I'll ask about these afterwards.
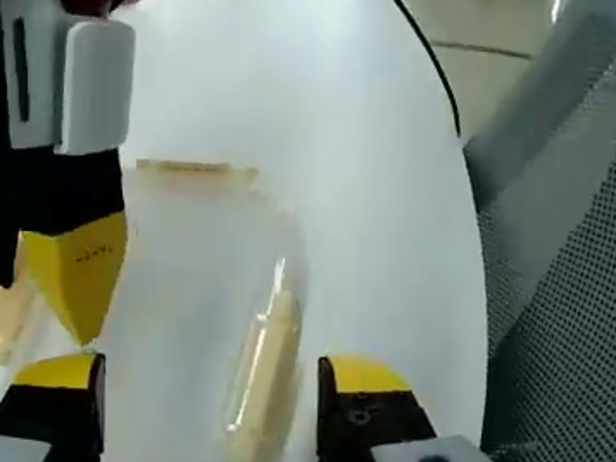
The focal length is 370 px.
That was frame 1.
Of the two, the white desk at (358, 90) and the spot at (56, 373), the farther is the white desk at (358, 90).
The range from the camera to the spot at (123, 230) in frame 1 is 10 centimetres.
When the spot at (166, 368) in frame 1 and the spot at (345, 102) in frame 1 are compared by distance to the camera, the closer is the spot at (166, 368) in frame 1.
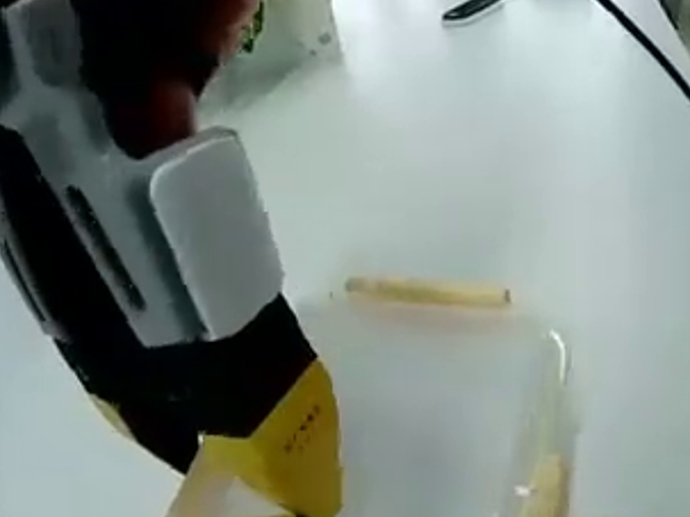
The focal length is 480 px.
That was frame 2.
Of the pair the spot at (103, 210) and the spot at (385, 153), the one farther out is the spot at (385, 153).
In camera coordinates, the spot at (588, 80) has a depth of 39 centimetres.
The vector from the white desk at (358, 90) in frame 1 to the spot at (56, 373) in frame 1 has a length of 30 centimetres.
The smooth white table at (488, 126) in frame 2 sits 38 centimetres from the camera.
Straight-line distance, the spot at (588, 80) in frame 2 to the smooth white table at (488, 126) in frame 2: 12 centimetres.
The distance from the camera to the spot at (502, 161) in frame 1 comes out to 25 centimetres.
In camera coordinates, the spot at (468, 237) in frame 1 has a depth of 23 centimetres.
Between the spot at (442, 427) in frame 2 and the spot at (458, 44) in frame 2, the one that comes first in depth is the spot at (442, 427) in frame 2.
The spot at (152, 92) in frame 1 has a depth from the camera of 32 centimetres.
